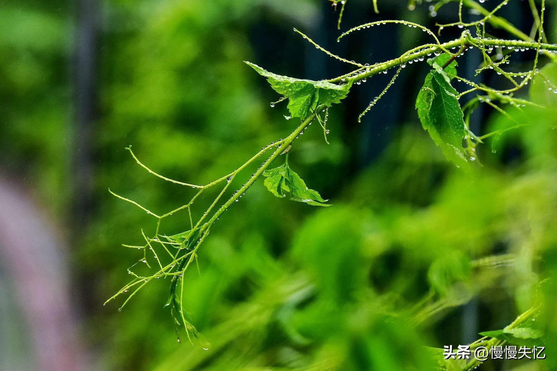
1. The small green leaflet @ x=442, y=113 — depth?
approximately 294 millimetres
